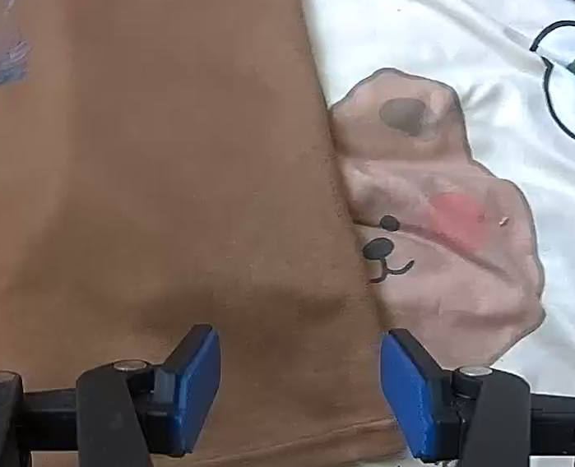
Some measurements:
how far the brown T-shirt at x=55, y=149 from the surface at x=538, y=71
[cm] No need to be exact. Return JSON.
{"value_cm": 29}
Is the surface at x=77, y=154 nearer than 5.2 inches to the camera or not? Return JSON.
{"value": false}
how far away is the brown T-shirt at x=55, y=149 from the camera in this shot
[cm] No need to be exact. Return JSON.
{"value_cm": 33}
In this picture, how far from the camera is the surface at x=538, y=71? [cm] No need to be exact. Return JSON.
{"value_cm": 34}
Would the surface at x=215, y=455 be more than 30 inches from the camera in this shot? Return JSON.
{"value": false}
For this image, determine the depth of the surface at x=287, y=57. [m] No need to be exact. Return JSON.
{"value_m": 0.34}
